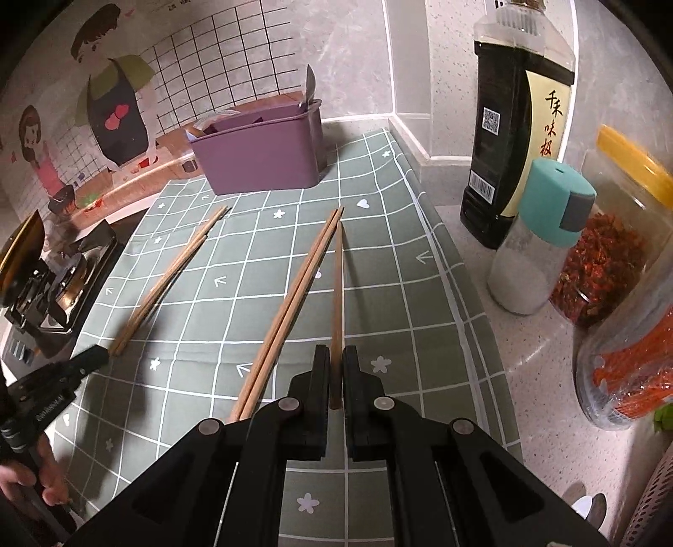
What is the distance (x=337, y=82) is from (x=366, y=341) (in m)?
0.396

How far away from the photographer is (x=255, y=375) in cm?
17.2

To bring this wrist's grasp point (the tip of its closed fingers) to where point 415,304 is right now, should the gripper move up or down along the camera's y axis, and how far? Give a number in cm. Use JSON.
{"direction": "up", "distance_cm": 2.2}

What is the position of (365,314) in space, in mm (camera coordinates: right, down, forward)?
(23, 22, 197)

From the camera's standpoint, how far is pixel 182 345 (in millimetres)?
200

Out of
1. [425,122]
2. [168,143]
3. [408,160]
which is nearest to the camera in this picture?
[425,122]

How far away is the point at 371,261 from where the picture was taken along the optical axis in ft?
0.762

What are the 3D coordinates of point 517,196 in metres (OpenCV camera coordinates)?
(0.155, -0.076, 0.171)

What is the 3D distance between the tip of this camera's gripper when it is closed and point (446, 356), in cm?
8.3

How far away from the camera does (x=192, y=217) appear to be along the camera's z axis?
1.112 ft

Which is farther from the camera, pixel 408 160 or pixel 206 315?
pixel 408 160

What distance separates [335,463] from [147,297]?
26.5 cm

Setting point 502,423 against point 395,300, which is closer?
point 502,423

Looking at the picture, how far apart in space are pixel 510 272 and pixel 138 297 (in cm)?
38.8

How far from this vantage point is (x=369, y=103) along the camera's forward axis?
354 millimetres

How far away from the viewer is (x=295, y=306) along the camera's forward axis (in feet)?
0.682

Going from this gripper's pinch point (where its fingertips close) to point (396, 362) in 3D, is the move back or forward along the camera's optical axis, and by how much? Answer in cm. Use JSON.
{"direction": "forward", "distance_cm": 3.8}

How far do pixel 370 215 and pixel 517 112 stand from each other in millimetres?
185

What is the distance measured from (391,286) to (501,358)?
10.5 centimetres

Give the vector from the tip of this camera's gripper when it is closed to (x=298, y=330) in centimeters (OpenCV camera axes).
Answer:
(-3.0, -0.2, 6.9)

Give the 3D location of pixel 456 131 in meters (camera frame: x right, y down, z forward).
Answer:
(0.127, -0.162, 0.216)

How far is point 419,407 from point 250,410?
112 millimetres

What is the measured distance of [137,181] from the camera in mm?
421

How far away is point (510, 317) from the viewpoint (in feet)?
0.581

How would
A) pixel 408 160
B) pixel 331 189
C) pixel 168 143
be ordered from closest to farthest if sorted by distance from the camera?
pixel 408 160 < pixel 331 189 < pixel 168 143

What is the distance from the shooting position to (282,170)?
12.35 inches

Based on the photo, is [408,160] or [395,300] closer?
[395,300]
